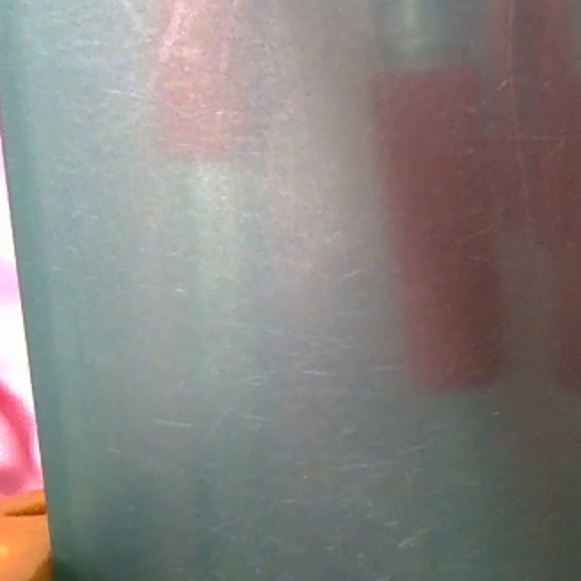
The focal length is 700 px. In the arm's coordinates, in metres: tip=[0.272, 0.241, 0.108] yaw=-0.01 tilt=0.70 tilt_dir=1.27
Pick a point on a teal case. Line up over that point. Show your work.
Teal case: at (393, 283)
Where the gripper would land: (393, 511)
Gap right in the picture ≈ -0.009 m
Gap up in the picture ≈ 0.024 m
Picture right, in the arm's axes = (cos(yaw), sin(yaw)) = (cos(-0.01), sin(-0.01)) = (1.000, -0.010)
Picture up, in the arm's axes = (-sin(yaw), cos(yaw)) = (0.010, 1.000)
Move = gap right · picture right + gap up · picture up = -0.009 · (1.000, -0.010) + 0.024 · (0.010, 1.000) = (-0.009, 0.024) m
Target = tip + move = (0.272, 0.241) + (-0.009, 0.024) = (0.263, 0.265) m
Length of the move = √((-0.009)² + 0.024²) = 0.026 m
Lined up already (within 0.02 m)? 0.026 ≥ 0.02, so no
